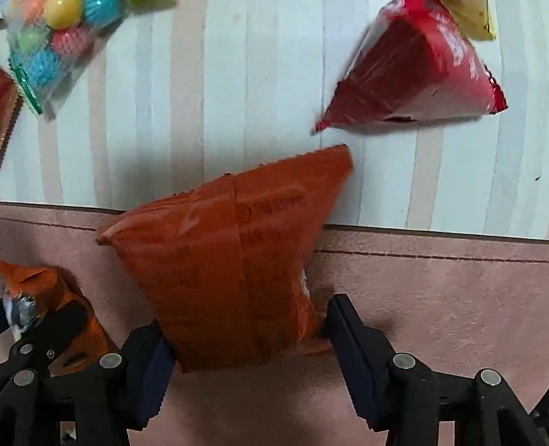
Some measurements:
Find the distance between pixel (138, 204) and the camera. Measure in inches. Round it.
5
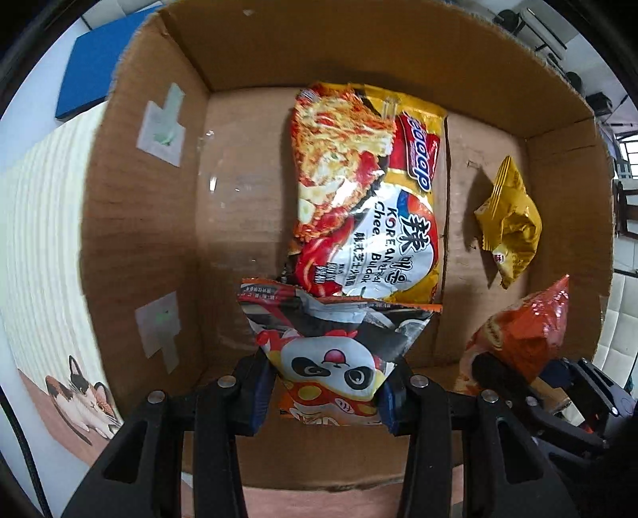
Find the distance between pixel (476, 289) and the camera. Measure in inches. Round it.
7
